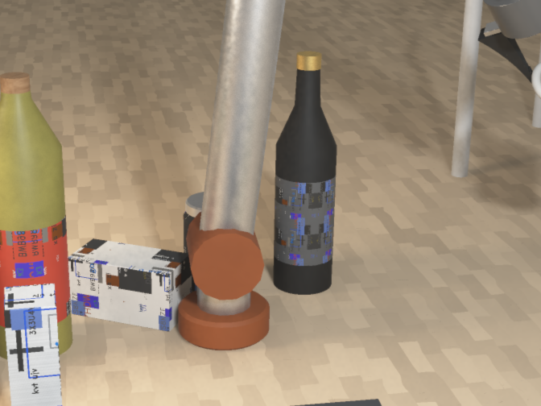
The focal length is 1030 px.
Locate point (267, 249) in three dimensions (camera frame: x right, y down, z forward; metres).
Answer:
(-0.004, 0.065, 1.448)

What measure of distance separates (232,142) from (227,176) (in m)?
0.038

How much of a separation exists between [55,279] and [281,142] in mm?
324

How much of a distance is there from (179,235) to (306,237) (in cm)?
27.1

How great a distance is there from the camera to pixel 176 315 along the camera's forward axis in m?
1.224

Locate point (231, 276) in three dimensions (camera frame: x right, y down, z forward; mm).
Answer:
(-43, 82, 1145)

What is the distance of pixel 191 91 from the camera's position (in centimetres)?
227.8

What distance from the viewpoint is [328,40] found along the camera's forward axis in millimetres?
2829

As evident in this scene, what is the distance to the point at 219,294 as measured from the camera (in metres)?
1.151

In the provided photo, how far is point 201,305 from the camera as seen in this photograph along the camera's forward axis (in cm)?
118.4

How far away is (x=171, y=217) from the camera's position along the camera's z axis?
5.114ft

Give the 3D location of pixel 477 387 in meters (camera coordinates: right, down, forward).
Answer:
(0.221, 0.196, 1.103)

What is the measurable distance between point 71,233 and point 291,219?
38.0 centimetres

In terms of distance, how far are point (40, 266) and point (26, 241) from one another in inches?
1.30

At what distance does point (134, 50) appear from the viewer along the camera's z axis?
2.669 meters

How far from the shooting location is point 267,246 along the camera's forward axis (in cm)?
145.9

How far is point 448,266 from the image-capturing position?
140.3 centimetres
